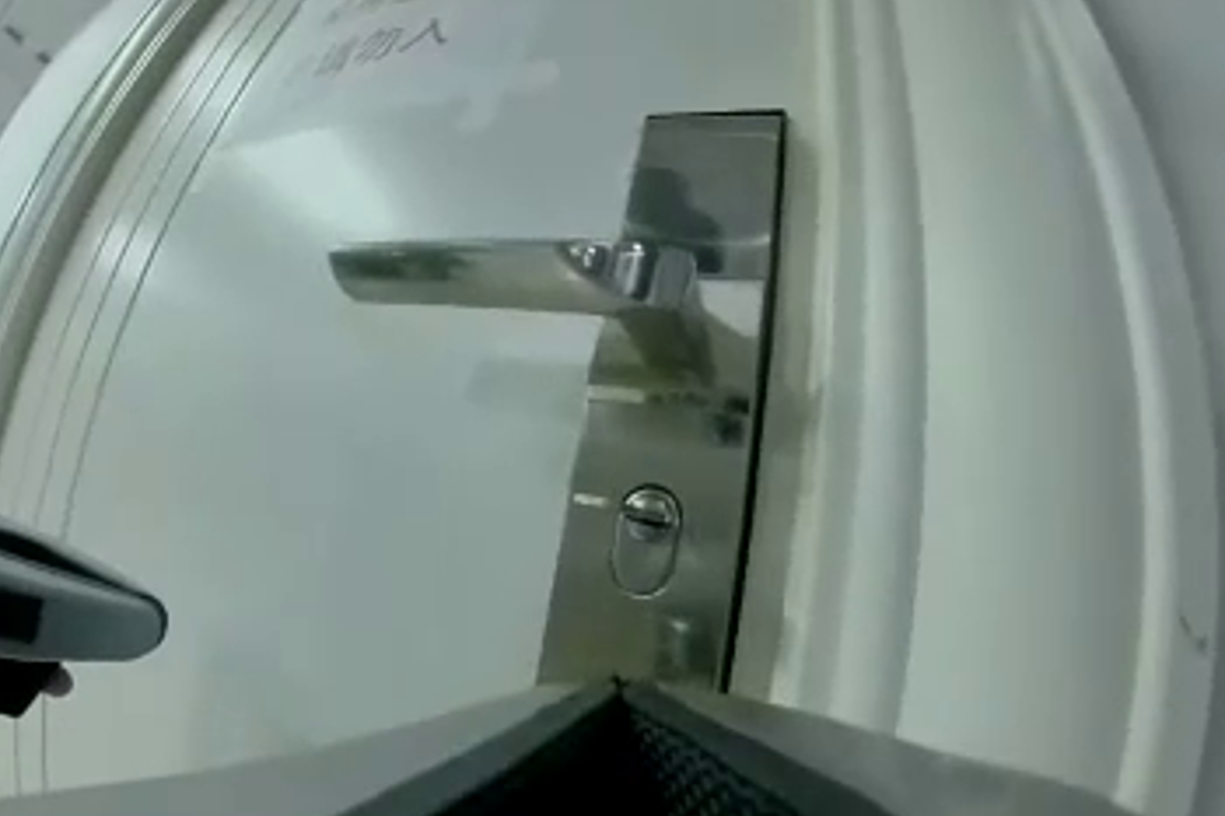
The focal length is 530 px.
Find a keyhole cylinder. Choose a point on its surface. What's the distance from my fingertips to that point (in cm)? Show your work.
Where the fingertips would meet: at (590, 684), depth ≈ 10.7 cm
Keyhole cylinder: at (649, 537), depth ≈ 19.1 cm
Forward = object depth - fingertip depth = 19.1 - 10.7 = 8.4 cm
Right of the fingertips ≈ 1.7 cm
Down from the fingertips ≈ -1.6 cm
Straight-line distance = √(forward² + right² + down²) = √(8.4² + 1.7² + (-1.6)²) = 8.7 cm
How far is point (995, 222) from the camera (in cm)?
15.4
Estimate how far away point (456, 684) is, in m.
0.201
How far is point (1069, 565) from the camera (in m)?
0.120
